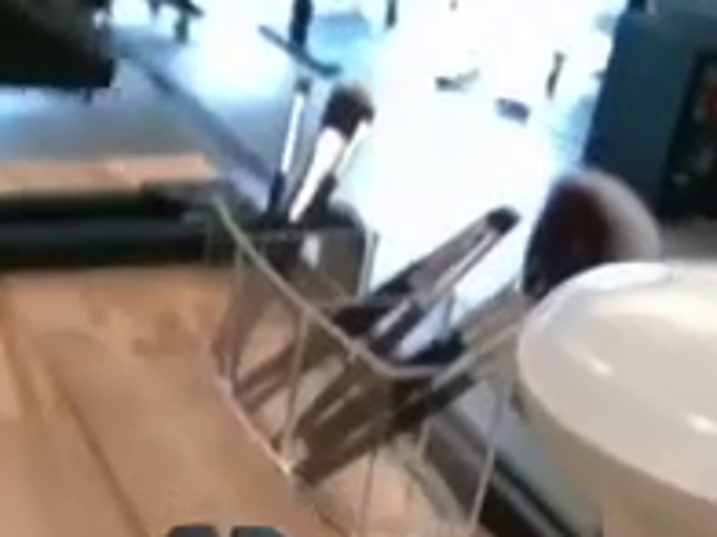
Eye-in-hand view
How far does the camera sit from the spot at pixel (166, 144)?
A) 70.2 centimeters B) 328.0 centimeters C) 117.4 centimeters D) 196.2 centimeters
B
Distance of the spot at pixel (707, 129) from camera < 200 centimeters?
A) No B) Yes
A
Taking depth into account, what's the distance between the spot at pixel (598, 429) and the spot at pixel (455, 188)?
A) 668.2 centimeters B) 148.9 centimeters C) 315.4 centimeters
C
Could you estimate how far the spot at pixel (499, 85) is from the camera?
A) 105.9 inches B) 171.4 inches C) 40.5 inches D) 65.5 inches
B
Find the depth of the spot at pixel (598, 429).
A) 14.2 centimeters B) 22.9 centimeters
B
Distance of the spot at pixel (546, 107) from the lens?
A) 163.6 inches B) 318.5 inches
A
